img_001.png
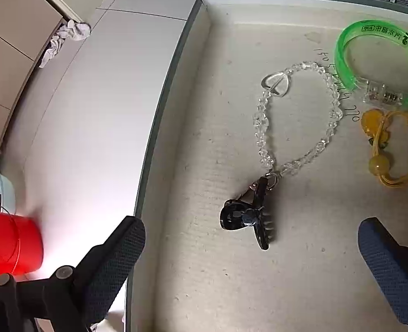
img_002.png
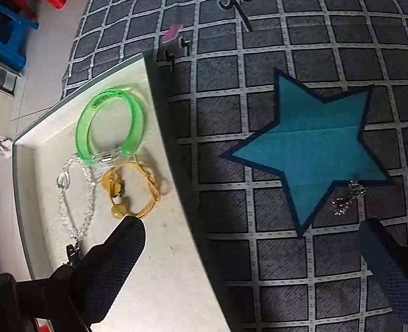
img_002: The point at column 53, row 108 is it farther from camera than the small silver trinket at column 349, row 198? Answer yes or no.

Yes

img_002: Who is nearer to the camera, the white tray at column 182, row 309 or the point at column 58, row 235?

The white tray at column 182, row 309 is closest.

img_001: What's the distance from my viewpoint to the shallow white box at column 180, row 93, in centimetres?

Approximately 17.1 cm.

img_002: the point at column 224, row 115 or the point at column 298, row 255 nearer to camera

The nearer one is the point at column 298, row 255.

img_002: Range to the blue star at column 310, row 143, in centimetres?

Somewhere near 18.1 cm.

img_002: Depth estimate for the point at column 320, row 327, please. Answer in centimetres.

About 15.9 cm.

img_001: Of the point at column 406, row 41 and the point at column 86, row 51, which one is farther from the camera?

That would be the point at column 86, row 51.

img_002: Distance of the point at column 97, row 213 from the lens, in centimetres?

About 22.3 cm from the camera.

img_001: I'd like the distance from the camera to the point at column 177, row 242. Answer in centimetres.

Roughly 16.8 cm from the viewpoint.

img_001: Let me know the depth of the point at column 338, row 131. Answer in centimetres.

It's 14.4 cm away.

